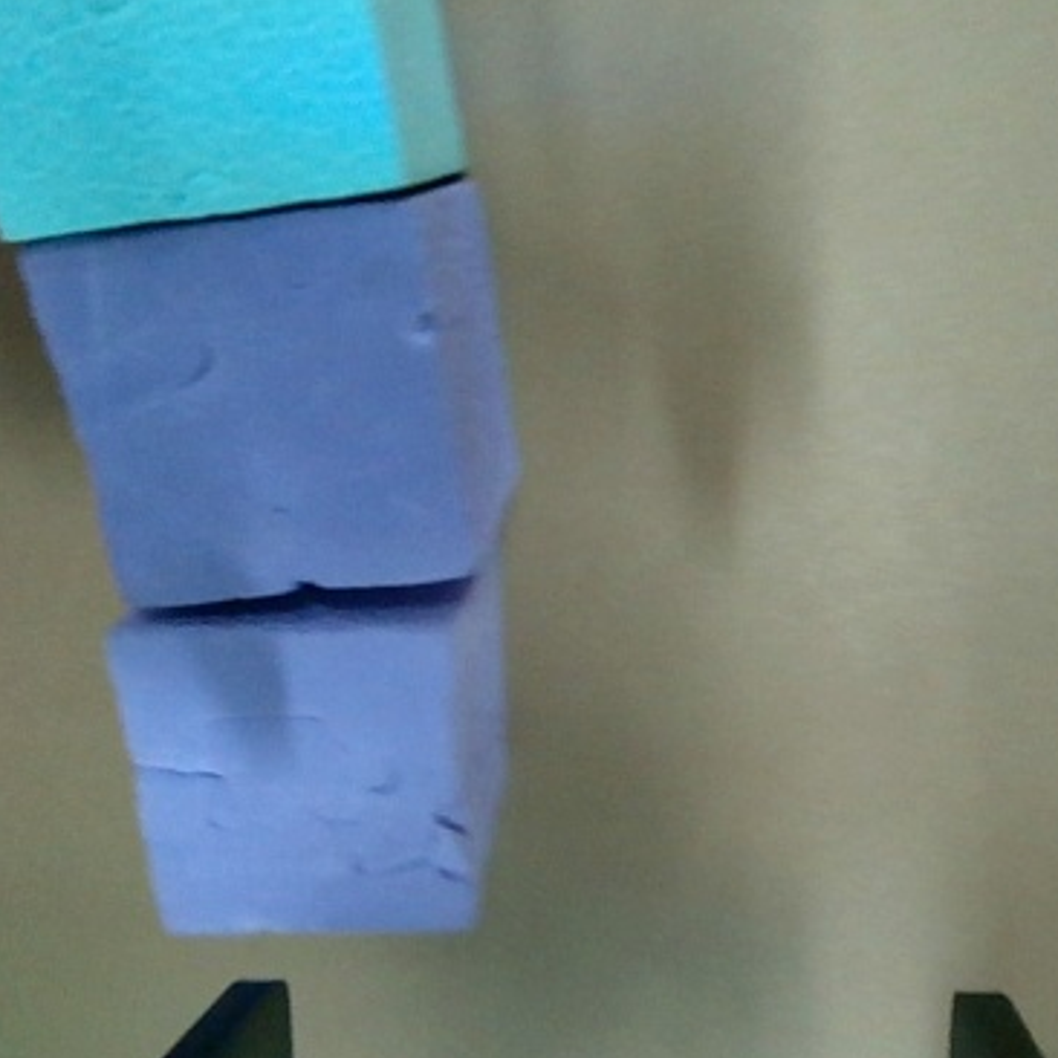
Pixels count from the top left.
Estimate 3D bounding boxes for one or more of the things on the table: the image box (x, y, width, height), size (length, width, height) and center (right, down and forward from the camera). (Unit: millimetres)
blue foam block: [20, 179, 497, 428], [62, 57, 55], [-36, -26, 206] mm
blue foam block: [110, 569, 396, 365], [64, 59, 57], [-35, 34, 225] mm

